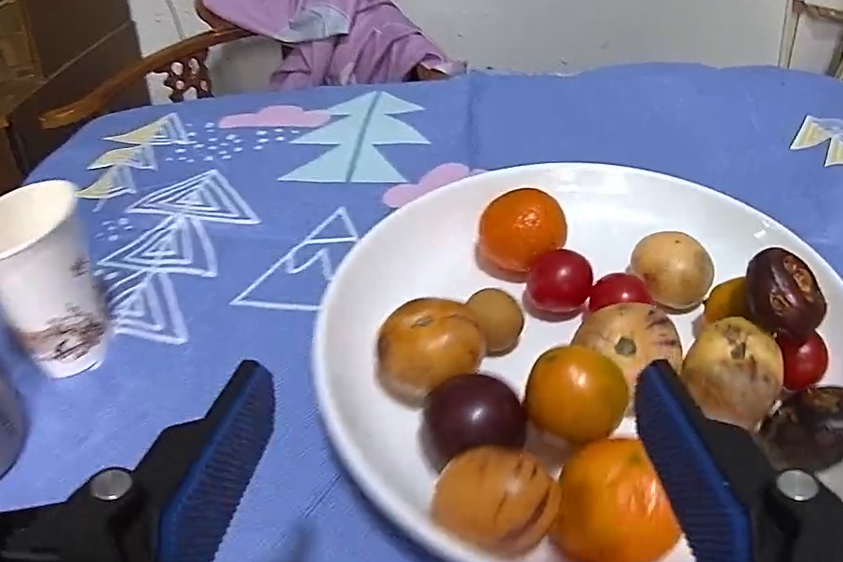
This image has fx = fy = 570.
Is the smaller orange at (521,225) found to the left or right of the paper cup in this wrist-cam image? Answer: right
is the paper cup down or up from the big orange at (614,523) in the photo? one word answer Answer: up
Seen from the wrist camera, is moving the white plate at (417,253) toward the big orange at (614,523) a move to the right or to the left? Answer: right
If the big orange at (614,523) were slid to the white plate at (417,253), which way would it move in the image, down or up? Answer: up
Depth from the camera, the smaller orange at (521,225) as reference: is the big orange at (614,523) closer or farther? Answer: closer
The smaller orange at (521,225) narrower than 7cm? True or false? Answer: true
